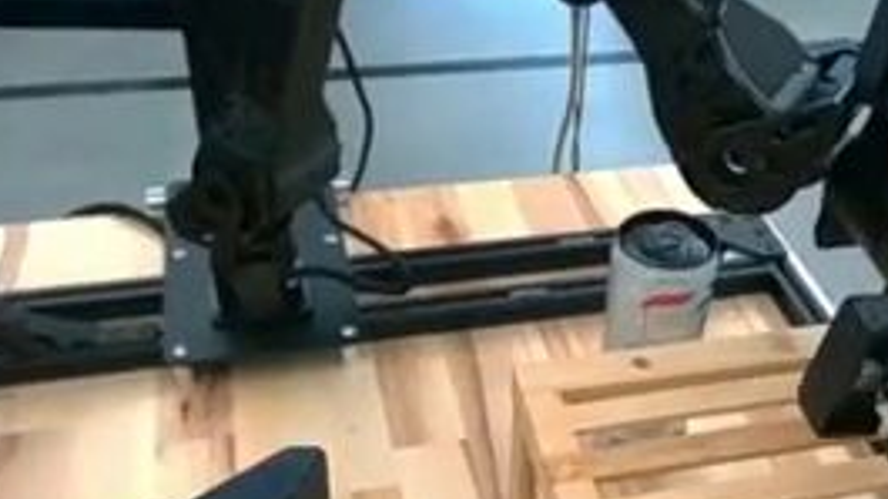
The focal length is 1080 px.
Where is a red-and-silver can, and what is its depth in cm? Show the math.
Location: (668, 252)
Edges: (608, 278), (711, 285)
Span in the image = sqrt((711 - 608)^2 + (285 - 278)^2) = 103 px
True span ≈ 5.5 cm
Depth = focal length * true span / span in the image = 1080 * 5.5 / 103 = 57.7 cm
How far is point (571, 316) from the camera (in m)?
0.766
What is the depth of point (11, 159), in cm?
239.3
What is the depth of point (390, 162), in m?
2.462
